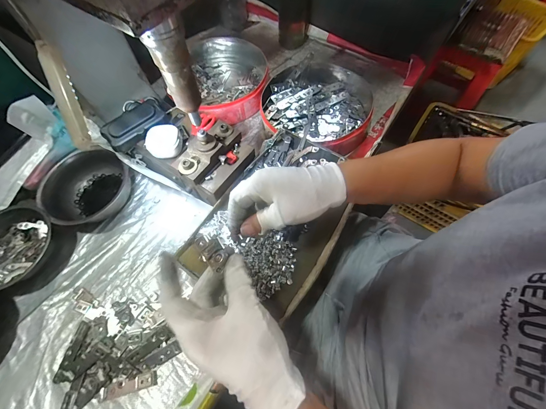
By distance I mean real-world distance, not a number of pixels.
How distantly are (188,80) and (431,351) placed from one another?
0.382 m

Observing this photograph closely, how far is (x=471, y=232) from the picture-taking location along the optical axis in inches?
10.46

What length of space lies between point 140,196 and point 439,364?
541mm

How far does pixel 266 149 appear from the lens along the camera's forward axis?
0.459m

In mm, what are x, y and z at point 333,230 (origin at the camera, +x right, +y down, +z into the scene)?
(95, 41, 398)

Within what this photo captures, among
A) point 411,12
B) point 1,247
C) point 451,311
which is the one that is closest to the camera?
point 451,311

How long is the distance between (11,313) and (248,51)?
744 mm

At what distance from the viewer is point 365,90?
0.610 metres

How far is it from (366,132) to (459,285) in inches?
16.44

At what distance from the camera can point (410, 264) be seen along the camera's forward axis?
31.6cm

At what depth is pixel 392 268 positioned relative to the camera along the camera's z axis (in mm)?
357

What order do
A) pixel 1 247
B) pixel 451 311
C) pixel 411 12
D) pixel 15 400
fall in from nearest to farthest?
pixel 451 311, pixel 15 400, pixel 1 247, pixel 411 12

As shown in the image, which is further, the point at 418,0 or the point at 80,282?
the point at 418,0

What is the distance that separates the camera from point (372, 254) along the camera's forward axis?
0.518 m

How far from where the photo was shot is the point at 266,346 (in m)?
0.202

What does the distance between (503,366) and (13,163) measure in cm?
73.4

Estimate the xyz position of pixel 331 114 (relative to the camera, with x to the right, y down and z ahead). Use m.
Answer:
(0.138, -0.212, 0.596)

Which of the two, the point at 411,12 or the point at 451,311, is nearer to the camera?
the point at 451,311

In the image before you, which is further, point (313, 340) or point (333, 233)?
point (313, 340)

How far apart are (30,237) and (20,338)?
16.7 centimetres

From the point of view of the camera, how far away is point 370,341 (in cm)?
35.8

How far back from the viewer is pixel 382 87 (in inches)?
25.25

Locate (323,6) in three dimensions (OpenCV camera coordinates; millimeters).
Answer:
(147, -578, 735)
